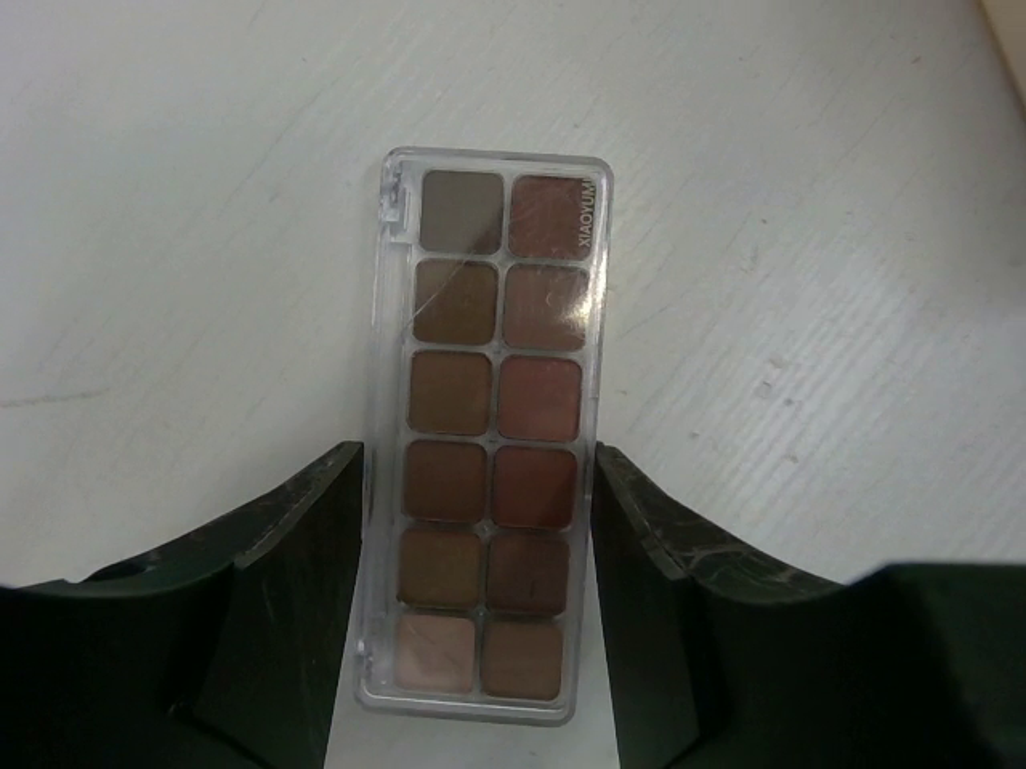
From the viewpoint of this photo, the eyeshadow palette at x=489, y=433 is 14.4 centimetres away.
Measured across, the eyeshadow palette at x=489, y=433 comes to 5.3 centimetres.
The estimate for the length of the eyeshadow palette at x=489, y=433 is 13.2 centimetres.
